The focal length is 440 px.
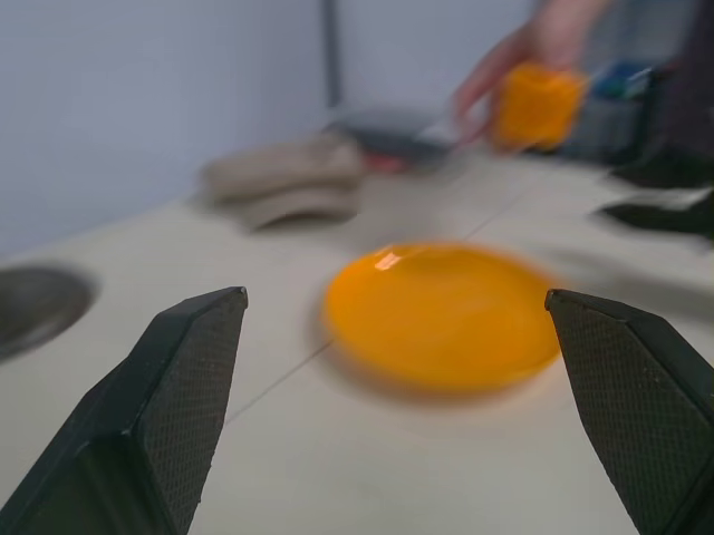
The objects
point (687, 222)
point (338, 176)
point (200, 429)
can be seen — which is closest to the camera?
point (200, 429)

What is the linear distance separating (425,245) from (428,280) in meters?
0.042

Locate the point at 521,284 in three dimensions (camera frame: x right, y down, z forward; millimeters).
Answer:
(142, 14, 386)

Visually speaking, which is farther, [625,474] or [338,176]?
[338,176]

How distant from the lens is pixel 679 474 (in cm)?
6.1

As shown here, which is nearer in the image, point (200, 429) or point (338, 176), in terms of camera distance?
point (200, 429)

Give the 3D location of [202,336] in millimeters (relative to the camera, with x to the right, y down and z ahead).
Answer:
(-27, 12, 77)

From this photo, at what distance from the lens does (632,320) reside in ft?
0.246

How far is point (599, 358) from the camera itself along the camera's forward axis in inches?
3.22

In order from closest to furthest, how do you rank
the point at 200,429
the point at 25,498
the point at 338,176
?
the point at 25,498 < the point at 200,429 < the point at 338,176

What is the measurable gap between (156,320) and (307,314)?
30.2 centimetres

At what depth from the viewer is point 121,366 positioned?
0.066 metres

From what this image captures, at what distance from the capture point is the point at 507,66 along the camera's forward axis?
392 mm

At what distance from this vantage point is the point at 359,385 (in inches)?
12.02

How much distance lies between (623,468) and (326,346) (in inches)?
10.94

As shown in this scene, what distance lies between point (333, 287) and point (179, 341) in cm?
30.1

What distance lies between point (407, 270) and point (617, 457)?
0.347 meters

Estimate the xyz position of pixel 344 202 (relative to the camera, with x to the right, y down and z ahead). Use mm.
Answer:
(-18, -81, 541)

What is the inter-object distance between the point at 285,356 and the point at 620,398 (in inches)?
11.05

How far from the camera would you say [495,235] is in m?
0.494

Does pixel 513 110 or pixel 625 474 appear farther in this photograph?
pixel 513 110

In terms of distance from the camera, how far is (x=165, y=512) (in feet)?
0.203

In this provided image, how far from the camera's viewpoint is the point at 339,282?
0.380m
